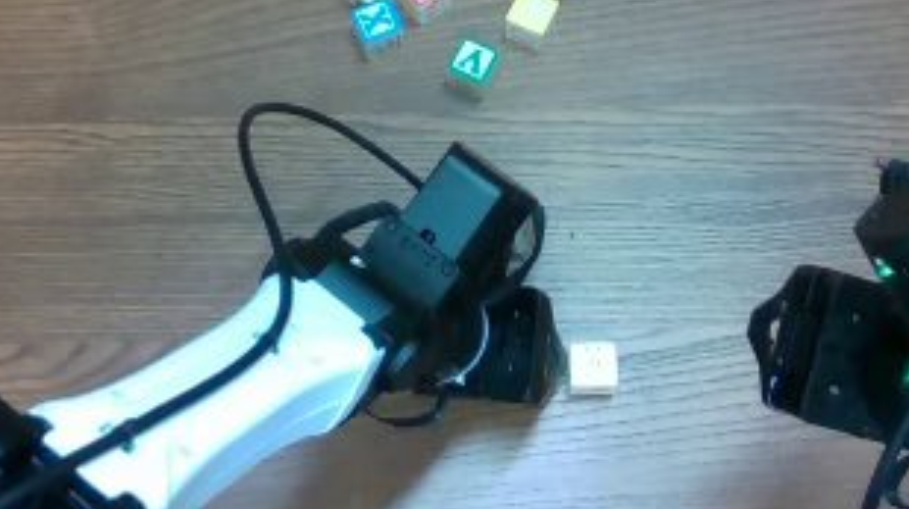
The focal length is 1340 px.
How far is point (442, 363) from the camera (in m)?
0.735
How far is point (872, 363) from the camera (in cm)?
56.9
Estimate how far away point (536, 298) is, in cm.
77.9
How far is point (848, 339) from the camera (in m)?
0.574
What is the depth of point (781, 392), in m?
0.597
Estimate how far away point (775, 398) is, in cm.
59.6
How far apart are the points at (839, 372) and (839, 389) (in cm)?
0.8
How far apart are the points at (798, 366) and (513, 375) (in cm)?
21.8
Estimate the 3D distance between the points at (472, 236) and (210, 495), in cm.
20.6
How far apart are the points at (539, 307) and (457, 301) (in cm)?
5.9
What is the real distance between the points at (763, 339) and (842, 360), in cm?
7.8
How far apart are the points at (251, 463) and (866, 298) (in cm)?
26.9
